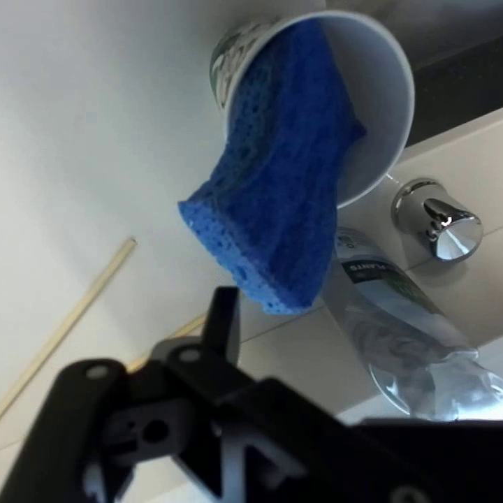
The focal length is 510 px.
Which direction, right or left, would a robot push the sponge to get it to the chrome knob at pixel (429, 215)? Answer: right
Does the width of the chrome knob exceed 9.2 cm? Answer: No.
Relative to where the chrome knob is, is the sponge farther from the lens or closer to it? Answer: closer
